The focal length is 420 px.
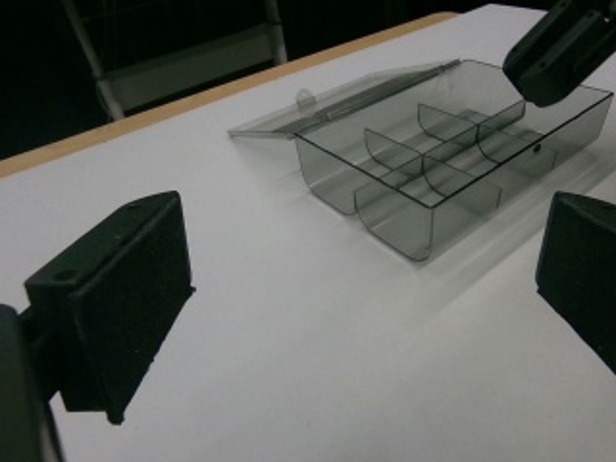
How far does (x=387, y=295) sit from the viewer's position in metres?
0.222

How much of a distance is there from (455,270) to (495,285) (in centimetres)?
2.3

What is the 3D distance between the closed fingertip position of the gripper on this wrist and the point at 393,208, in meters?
0.120

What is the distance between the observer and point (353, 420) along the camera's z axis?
0.172m

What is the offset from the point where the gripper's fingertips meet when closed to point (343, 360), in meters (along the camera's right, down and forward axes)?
(0.000, 0.059, 0.085)

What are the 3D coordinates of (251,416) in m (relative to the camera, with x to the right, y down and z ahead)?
(-0.024, 0.080, 0.181)

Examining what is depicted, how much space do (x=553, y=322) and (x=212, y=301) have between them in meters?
0.177

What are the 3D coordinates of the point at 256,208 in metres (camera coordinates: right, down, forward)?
(-0.036, -0.016, 0.303)

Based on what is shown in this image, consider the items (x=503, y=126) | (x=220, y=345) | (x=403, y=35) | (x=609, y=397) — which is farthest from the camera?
(x=403, y=35)

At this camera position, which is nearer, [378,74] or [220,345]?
[220,345]

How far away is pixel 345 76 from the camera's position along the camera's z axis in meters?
0.488

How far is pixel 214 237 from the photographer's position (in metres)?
0.284

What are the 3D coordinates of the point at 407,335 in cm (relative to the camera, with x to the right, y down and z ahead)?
(4.8, 5.1, 20.0)

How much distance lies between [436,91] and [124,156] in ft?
0.943

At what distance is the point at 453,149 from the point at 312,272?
0.143 metres

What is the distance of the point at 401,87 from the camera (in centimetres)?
32.4

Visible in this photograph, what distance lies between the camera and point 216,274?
255mm

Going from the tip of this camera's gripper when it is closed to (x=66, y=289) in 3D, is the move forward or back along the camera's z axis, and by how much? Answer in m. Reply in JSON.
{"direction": "back", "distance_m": 0.049}

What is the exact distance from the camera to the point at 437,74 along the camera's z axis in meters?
0.338

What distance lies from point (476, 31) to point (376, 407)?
0.562 metres

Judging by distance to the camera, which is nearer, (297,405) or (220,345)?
(297,405)

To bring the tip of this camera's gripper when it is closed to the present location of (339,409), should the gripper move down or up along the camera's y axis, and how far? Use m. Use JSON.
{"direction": "down", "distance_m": 0.074}

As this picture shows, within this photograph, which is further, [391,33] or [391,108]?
[391,33]

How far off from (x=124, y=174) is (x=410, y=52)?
14.71 inches

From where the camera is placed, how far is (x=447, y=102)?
1.177ft

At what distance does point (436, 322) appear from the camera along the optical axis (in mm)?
203

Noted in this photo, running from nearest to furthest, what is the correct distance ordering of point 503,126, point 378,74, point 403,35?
point 503,126 → point 378,74 → point 403,35
